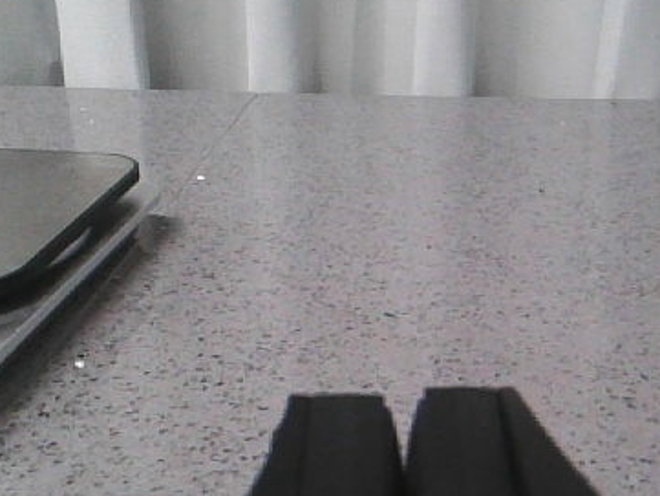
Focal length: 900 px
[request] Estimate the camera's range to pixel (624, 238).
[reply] 43.2 cm.
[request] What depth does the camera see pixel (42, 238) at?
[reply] 35.3 cm.
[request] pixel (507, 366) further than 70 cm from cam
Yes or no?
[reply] No.
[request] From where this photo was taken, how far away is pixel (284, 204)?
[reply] 48.4 cm.
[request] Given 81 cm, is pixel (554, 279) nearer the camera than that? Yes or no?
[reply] Yes.
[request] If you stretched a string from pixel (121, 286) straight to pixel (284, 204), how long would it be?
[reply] 11.8 cm.
